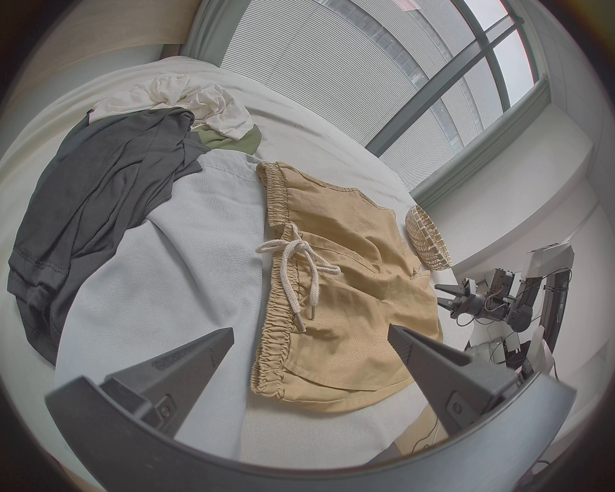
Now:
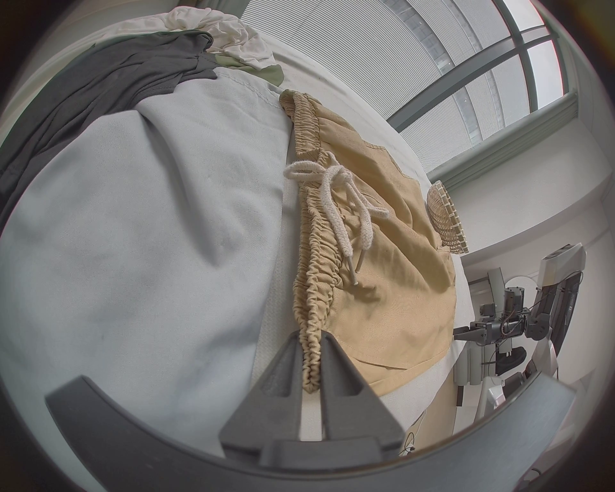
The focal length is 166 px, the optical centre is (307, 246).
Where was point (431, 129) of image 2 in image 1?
[410, 147]
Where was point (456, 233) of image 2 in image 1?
[434, 253]
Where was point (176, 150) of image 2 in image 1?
[185, 254]
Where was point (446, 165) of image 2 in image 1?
[432, 176]
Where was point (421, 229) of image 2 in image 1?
[393, 260]
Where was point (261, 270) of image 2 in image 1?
[249, 326]
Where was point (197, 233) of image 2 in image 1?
[207, 308]
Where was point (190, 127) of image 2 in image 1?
[190, 232]
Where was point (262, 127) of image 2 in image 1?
[242, 208]
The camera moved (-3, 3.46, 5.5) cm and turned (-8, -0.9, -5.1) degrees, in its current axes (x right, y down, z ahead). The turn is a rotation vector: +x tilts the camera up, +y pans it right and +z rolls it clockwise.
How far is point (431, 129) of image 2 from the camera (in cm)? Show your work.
Same point in image 1: (410, 147)
Lens distortion: too large to triangulate
Depth ≈ 101.9 cm
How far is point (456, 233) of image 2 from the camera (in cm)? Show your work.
Same point in image 1: (434, 253)
Lens distortion: too large to triangulate
Depth ≈ 39.0 cm
